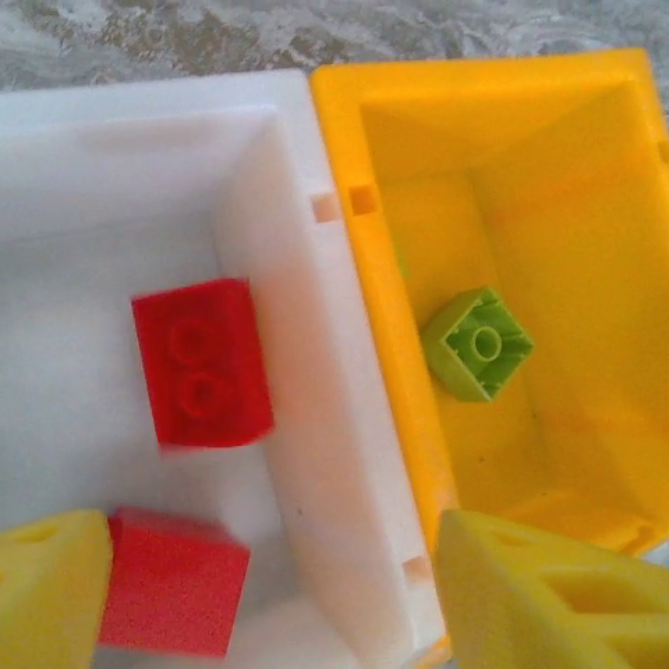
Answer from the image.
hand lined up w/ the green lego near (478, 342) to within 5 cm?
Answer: no
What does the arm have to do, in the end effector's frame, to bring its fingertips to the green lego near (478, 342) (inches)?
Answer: The TCP reaches the green lego near (478, 342) after a tool-frame translation of 3.2 in right, 0.9 in down and 4.8 in forward.
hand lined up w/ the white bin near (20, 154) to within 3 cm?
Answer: no
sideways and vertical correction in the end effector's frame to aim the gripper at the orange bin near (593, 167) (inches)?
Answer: Move the gripper 4.3 in right and 1.7 in up.
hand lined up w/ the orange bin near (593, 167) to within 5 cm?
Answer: no
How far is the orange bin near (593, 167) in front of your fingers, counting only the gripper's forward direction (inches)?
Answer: It's 4.9 in.
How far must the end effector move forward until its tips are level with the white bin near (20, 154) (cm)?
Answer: 5.5 cm from the fingertips.
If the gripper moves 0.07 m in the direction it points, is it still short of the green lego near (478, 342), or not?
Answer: yes
